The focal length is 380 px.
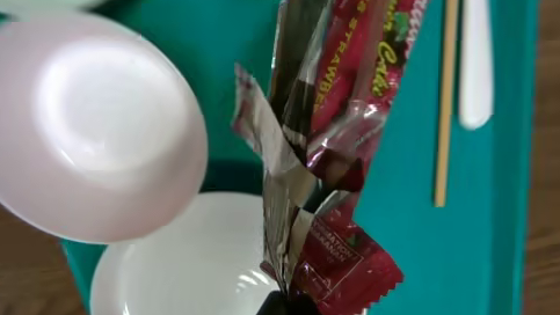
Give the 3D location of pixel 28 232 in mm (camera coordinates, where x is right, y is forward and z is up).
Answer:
(-172, 259, -51)

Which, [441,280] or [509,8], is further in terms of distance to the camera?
[441,280]

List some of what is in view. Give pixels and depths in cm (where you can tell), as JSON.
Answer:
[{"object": "white bowl", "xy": [81, 123], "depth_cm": 23.0}, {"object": "small red snack wrapper", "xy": [350, 129]}]

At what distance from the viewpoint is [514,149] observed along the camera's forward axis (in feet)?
0.756

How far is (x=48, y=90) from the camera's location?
21.7 centimetres

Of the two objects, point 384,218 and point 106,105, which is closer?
point 106,105

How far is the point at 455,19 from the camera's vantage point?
21.5cm

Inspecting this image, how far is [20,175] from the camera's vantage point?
0.671 feet

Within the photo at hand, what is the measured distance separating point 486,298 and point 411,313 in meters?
0.057

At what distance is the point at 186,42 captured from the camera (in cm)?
22.3

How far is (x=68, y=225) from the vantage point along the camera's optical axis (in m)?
0.208

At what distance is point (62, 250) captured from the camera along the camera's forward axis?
0.862 feet

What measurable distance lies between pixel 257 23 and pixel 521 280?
0.245m

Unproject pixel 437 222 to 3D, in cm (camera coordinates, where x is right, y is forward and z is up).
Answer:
(10.9, 25.4, -4.5)

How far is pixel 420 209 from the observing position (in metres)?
0.252

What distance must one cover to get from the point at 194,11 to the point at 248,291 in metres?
0.188

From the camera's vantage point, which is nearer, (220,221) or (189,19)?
(189,19)

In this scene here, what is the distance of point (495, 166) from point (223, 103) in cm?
17.9
